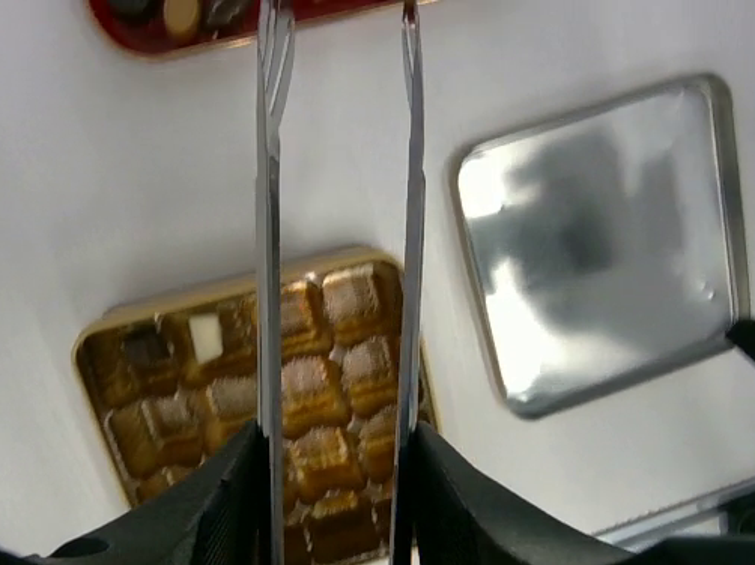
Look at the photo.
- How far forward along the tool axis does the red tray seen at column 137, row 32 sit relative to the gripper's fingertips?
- Approx. 246 mm
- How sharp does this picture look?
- The picture is rather soft and slightly blurry, so fine details are hard to make out.
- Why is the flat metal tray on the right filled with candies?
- It isn't filled with candies; the metal tray on the right looks empty.
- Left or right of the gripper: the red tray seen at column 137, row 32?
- Left
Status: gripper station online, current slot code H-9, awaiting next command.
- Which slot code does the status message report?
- Slot code H-9
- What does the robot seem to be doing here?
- It seems to be picking up or sorting small chocolate-like pieces among trays with a pair of long metal tongs.
